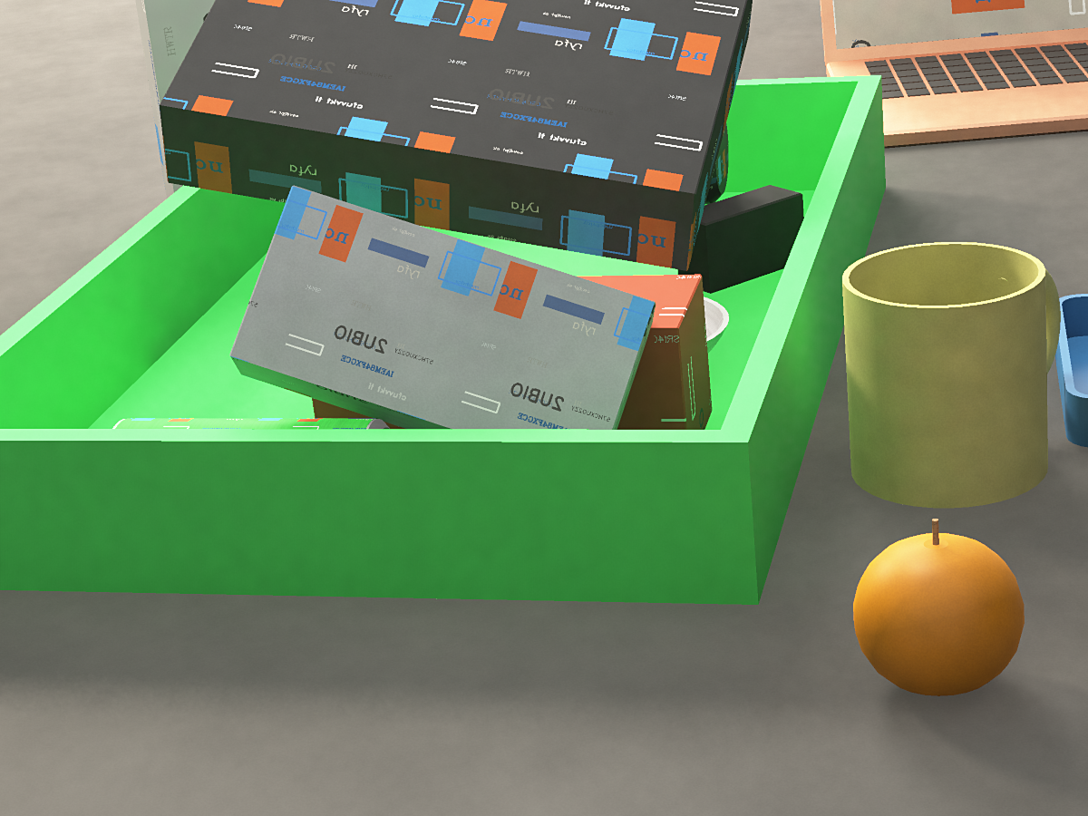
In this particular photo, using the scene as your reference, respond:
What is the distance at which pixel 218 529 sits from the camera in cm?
104.1

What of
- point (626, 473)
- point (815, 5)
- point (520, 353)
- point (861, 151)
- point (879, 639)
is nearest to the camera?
point (879, 639)

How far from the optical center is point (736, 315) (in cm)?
132.4

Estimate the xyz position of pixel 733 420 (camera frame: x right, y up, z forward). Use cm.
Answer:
(8.0, -0.5, 99.2)

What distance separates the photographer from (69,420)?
1231 millimetres

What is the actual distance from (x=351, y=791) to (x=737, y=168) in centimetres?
74.7

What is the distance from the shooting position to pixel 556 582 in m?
1.013

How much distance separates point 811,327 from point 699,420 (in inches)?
2.95

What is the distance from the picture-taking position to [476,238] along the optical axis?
150.4 cm

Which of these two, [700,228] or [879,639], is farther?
[700,228]

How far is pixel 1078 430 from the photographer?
1.117 metres

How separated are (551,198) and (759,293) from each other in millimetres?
165

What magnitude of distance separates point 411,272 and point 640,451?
0.158 m

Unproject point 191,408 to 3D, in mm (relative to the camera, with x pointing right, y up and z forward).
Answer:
(-190, 0, 1267)

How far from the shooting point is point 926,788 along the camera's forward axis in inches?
33.41

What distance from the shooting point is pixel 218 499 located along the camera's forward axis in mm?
1035

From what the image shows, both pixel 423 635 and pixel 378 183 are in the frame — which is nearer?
pixel 423 635
